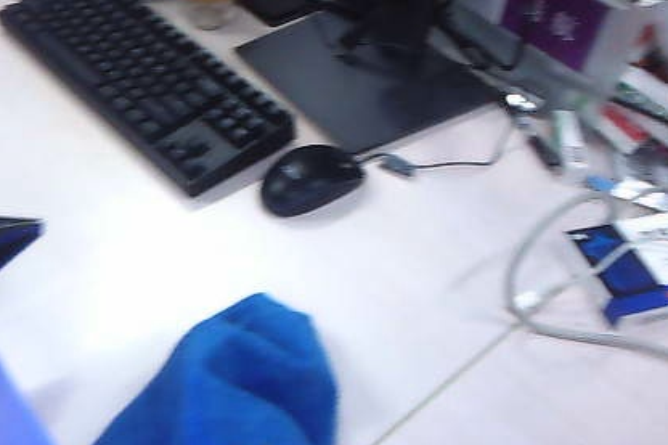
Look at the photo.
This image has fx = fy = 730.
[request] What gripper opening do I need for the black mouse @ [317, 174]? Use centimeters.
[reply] 5.9
